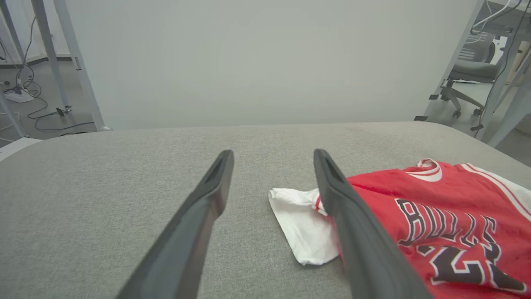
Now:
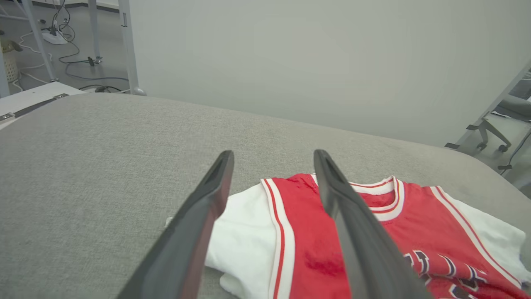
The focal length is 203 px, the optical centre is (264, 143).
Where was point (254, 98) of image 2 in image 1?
[220, 112]
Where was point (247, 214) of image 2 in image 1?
hidden
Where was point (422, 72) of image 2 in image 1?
[370, 56]
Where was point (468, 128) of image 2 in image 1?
[430, 98]
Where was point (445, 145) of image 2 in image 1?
[414, 119]
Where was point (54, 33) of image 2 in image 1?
[20, 92]
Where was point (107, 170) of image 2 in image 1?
[62, 204]
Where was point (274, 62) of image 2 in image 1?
[231, 75]
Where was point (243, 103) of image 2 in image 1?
[211, 120]
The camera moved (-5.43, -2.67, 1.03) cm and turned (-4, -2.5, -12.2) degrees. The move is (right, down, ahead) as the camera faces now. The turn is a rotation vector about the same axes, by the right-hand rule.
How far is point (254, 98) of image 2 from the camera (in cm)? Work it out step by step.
Match in image 1: (220, 112)
Lens distortion: small
Corrected for the turn = (220, 112) rotated by (4, 2.5, 12.2) degrees = (238, 90)
Parallax in x = 238 - 254 = -16 px
Pixels from centre = 238 - 264 = -26 px
Depth = (focal length * move right - pixels from centre * move ahead) / parallax = (203 * (-5.43) - (-26) * 1.03) / (-16) = (-1102.29 - (-26.78)) / (-16) = -1075.51 / (-16) = 67.2 cm
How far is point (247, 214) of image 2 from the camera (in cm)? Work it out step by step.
Match in image 1: hidden, so can't triangulate
Depth by eye: about 22.2 cm
